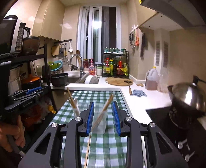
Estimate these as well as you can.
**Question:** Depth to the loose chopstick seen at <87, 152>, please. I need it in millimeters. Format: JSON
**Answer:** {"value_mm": 239}

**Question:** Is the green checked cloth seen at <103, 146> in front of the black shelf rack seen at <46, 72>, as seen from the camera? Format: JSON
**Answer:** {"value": true}

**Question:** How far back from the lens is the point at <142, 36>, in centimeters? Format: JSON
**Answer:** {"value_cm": 71.5}

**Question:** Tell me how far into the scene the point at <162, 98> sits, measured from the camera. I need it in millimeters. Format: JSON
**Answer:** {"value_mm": 570}

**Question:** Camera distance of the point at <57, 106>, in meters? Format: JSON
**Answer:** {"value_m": 0.919}

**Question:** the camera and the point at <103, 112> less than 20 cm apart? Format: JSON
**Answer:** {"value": false}

